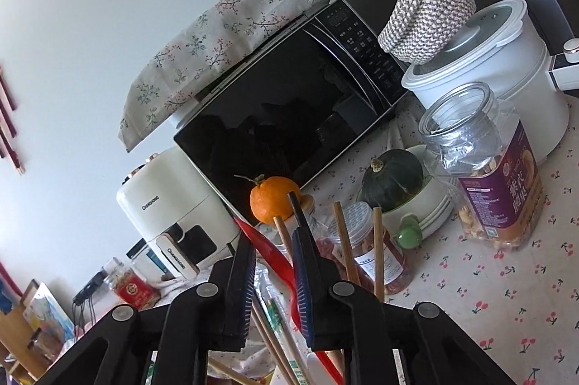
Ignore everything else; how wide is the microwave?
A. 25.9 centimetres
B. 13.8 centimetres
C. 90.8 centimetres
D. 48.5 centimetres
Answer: A
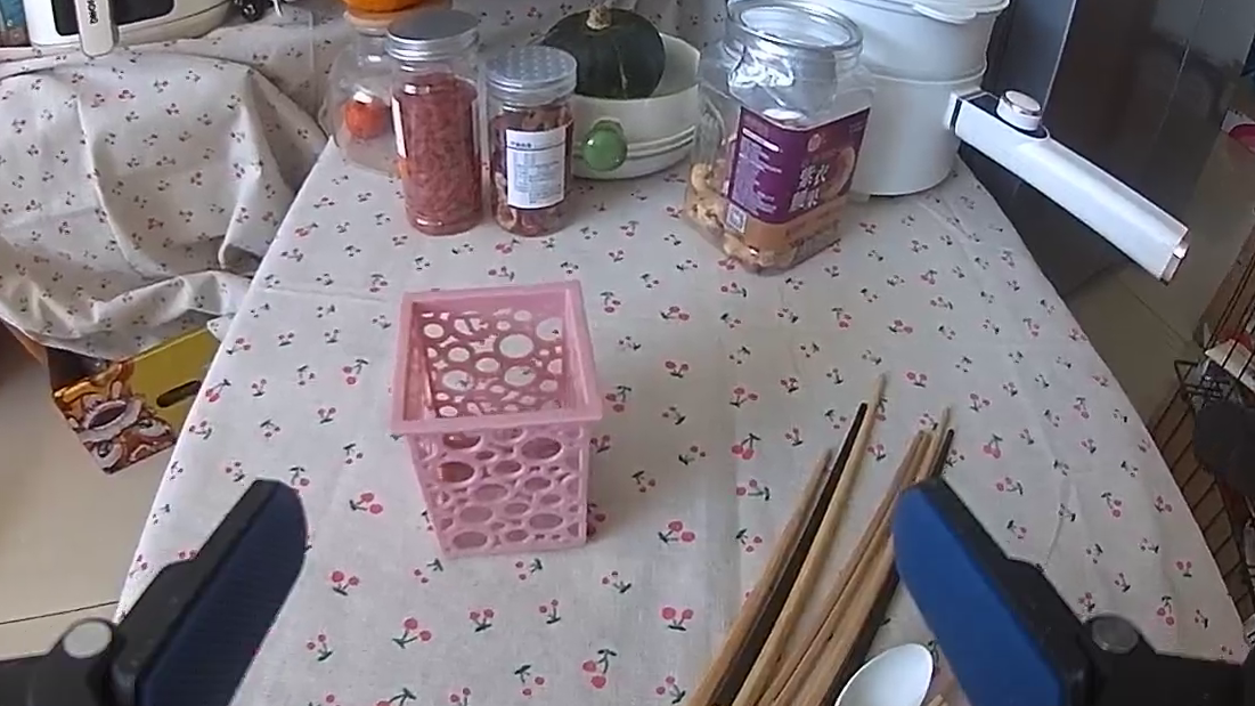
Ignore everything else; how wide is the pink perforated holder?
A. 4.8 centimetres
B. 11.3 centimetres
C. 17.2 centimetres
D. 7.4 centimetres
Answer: D
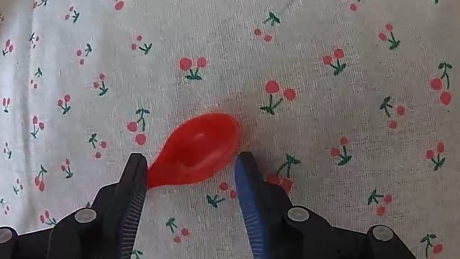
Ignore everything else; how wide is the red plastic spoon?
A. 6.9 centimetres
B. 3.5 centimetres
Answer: B
